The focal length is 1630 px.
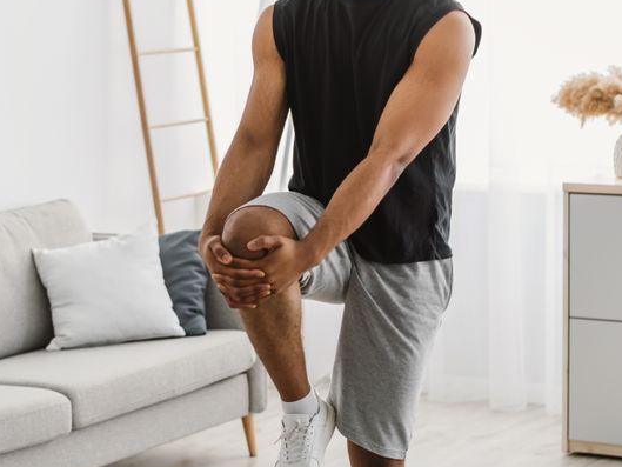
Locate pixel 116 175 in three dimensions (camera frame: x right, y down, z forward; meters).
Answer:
(-0.72, -0.21, 5.99)

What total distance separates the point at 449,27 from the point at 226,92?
3.61 metres

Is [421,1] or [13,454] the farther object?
[13,454]

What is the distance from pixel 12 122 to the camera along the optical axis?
17.9 feet

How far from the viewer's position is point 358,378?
3245mm

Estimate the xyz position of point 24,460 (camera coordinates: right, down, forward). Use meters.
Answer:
(-0.77, 0.61, 4.35)

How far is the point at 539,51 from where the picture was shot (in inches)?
235

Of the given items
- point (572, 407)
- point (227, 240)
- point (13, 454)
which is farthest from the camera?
point (572, 407)

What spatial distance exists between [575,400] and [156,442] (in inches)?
54.4

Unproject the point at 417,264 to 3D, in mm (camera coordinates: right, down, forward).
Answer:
(210, 60, 3211)

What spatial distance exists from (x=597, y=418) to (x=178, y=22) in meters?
2.27

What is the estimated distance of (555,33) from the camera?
234 inches

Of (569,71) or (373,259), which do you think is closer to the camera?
(373,259)

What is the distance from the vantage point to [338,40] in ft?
10.4

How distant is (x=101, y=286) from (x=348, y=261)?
1990mm

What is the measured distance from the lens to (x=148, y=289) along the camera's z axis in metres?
5.12

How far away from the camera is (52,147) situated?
5.65 meters

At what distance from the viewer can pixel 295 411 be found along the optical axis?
126 inches

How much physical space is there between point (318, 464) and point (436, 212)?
549mm

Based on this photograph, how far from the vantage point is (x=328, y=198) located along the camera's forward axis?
3.22 metres

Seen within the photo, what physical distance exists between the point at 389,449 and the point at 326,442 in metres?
0.13

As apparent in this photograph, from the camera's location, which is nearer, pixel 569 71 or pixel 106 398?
pixel 106 398

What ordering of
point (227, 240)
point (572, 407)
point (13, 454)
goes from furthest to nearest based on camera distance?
1. point (572, 407)
2. point (13, 454)
3. point (227, 240)
